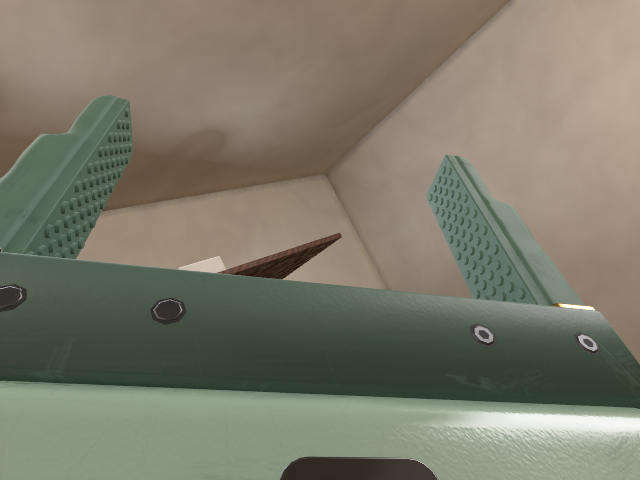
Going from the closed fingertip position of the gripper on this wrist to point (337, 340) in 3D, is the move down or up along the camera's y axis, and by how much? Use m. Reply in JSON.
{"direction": "down", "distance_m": 0.047}

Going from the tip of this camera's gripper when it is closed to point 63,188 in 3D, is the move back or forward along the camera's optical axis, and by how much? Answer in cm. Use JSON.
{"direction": "back", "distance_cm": 5.6}

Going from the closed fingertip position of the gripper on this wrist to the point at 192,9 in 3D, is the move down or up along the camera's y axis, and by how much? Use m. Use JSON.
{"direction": "up", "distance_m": 0.753}

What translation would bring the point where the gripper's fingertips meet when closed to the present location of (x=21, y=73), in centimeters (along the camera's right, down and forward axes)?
(-94.5, -50.0, 115.7)

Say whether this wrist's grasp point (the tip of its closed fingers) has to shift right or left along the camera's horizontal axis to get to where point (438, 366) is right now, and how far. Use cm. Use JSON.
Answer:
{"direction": "right", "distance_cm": 2.7}

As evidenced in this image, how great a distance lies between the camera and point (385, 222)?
3.368 meters

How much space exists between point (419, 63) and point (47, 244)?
2.815 metres

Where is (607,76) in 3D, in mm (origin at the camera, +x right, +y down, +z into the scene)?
(1520, -864, 2161)

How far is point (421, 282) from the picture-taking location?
3.259 metres

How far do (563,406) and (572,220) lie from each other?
278.3 cm

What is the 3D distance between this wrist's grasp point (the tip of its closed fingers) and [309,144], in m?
2.855

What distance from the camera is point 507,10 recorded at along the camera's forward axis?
94.93 inches

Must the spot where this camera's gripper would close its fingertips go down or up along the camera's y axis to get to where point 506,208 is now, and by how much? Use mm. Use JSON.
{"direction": "down", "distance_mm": 22}

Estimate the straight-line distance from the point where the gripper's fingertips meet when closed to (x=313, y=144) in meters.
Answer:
2.890

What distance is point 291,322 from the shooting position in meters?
0.062

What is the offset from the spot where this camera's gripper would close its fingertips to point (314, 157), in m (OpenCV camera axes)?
(-0.034, -0.616, 3.060)

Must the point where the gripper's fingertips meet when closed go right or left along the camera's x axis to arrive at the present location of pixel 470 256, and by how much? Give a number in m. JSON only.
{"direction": "right", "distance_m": 0.057}

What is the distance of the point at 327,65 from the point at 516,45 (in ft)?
3.925

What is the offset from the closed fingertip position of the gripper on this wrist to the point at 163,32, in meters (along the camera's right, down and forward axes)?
(-0.535, -0.691, 1.274)

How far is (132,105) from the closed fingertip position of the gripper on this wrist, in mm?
1794
